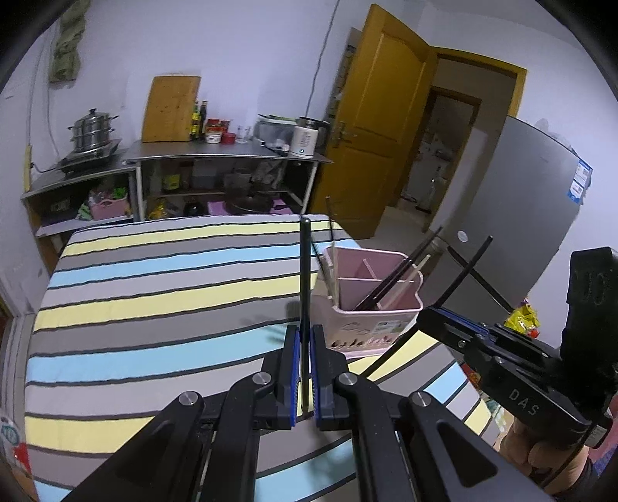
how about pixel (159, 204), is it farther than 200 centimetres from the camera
no
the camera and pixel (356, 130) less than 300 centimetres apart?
yes
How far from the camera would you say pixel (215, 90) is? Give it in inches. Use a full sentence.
The depth of pixel (215, 90) is 43.4 inches.
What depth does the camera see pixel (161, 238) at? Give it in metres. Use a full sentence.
The distance from the camera to pixel (161, 238) is 0.462 metres.
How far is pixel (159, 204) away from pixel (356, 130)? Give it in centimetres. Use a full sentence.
A string stretched from pixel (159, 204) to pixel (356, 130) would measure 140.4 centimetres.
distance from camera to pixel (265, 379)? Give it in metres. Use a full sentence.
The range from the camera to pixel (265, 379) is 0.079 metres.
